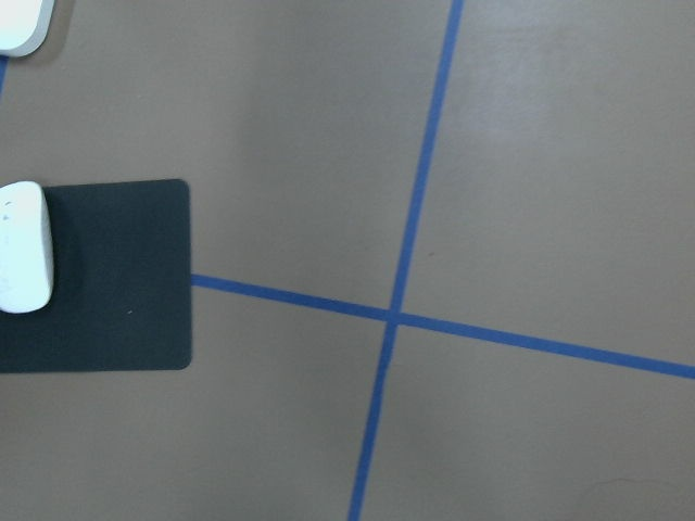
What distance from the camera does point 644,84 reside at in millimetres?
413

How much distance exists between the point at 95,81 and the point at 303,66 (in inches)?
7.48

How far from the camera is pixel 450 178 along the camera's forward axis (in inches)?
16.64

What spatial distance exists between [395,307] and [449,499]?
6.45 inches

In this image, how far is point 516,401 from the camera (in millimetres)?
412

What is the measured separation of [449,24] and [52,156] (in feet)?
1.21

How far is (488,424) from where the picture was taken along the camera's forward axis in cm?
41.3

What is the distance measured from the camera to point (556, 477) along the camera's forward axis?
0.41 meters

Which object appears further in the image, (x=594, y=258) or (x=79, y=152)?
(x=79, y=152)

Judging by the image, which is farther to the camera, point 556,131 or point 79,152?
point 79,152

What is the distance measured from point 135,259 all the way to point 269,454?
0.20m

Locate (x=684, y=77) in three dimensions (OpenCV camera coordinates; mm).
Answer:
(277, -149, 410)

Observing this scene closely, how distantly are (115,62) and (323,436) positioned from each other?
0.38 metres

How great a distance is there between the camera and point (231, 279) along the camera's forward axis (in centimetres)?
43.4

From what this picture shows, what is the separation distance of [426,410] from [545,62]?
1.012 ft

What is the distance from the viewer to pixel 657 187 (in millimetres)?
409

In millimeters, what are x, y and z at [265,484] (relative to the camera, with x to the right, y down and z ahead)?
(-70, 192, 425)

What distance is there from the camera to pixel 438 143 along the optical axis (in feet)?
1.39

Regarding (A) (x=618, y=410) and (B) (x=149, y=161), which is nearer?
(A) (x=618, y=410)

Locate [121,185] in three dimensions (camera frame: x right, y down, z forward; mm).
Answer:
(-201, -65, 444)

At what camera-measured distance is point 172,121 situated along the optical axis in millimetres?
443
